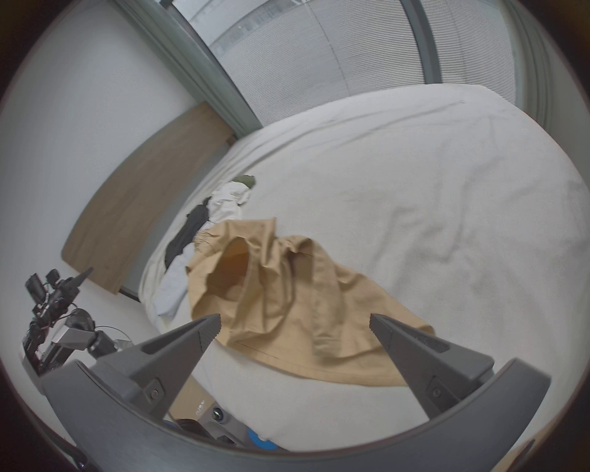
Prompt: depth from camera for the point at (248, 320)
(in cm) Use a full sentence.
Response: Along the camera's viewing axis, the point at (248, 320) is 21.4 cm out.

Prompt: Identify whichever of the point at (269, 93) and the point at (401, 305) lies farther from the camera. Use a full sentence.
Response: Of the pair the point at (269, 93) and the point at (401, 305), the one farther out is the point at (269, 93).

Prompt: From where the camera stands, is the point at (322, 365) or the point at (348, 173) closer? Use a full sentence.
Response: Of the point at (322, 365) and the point at (348, 173), the shallower in depth is the point at (322, 365).

